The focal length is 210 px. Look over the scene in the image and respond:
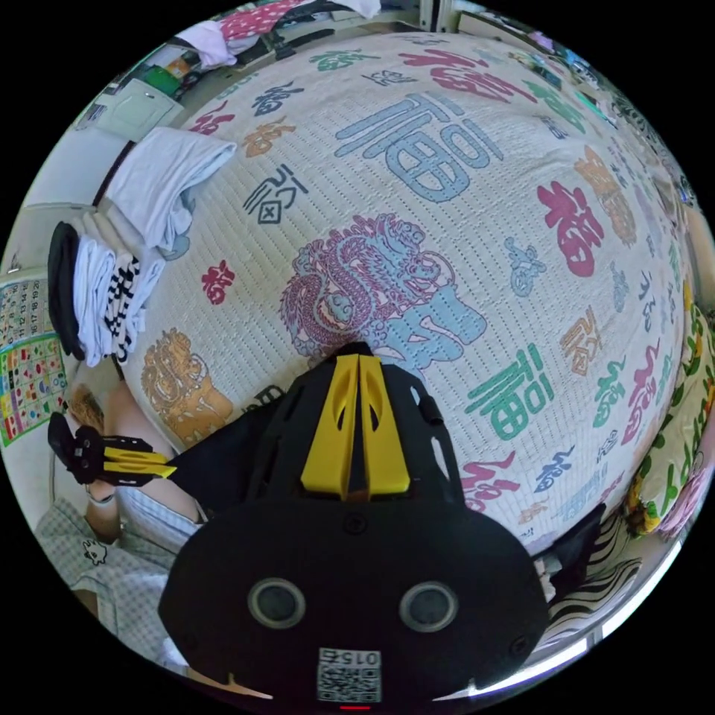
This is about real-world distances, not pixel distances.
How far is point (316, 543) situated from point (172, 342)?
282 mm

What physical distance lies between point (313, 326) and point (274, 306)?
0.04 metres

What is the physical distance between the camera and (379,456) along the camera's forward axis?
0.218ft

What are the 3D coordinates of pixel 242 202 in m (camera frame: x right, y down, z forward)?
(-0.116, -0.161, 0.153)

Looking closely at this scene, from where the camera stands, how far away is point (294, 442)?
0.07 meters

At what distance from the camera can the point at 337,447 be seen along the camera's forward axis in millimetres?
69

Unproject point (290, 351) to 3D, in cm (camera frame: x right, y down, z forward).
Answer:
(-6.1, -1.2, 18.2)

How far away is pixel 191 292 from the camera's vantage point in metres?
0.18

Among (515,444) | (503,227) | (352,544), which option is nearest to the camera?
(352,544)

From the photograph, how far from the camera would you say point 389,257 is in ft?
0.51

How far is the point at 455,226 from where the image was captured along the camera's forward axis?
143 millimetres

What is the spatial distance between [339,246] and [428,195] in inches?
3.59

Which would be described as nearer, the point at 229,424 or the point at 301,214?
the point at 301,214

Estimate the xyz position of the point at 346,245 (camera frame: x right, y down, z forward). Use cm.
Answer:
(-0.9, -9.8, 15.6)

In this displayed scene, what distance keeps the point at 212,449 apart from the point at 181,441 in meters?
0.08

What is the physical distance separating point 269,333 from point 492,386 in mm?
212

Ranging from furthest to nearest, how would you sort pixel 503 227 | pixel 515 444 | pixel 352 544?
pixel 515 444
pixel 503 227
pixel 352 544

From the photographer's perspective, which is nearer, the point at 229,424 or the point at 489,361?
the point at 489,361

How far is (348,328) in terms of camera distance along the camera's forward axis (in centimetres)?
17.2

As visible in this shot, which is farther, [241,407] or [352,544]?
[241,407]

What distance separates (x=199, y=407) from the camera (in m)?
0.21

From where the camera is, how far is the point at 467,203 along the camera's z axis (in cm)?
13.6

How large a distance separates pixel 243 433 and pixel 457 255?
0.912ft
